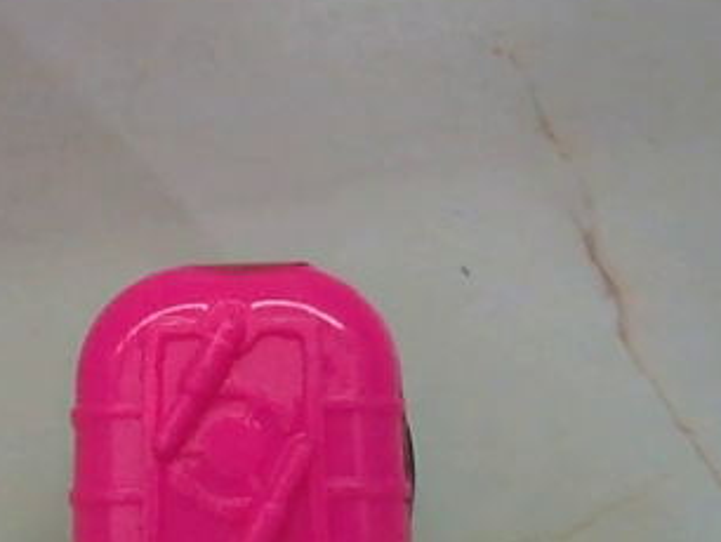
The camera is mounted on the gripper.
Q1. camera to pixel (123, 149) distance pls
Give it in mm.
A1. 103

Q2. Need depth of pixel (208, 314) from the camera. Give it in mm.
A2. 68

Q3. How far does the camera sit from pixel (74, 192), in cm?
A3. 10.1

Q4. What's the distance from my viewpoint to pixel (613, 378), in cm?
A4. 10.7

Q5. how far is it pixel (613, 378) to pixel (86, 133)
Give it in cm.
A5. 6.5

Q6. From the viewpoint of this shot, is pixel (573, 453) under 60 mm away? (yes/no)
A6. No.

